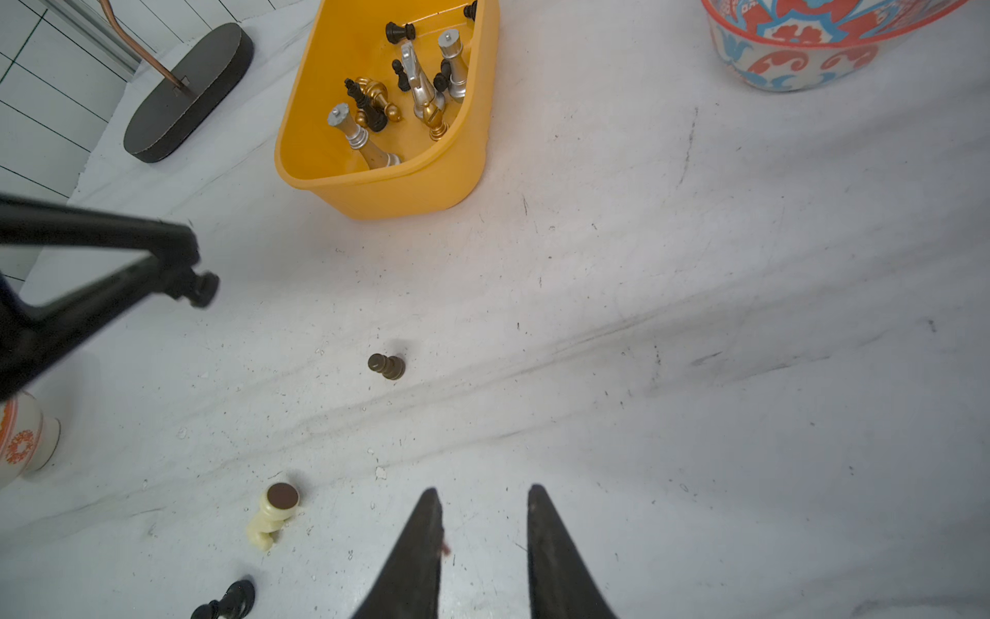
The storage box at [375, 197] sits 8.4 inches from the gripper's fingertips.
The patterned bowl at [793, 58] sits 9.8 inches from the gripper's fingertips.
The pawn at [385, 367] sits 5.9 inches from the gripper's fingertips.
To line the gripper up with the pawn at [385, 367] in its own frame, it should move 2.6 inches left and 1.9 inches down.
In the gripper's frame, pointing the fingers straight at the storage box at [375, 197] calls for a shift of 3.1 inches left and 1.7 inches up.
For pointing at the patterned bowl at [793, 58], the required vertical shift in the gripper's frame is up.
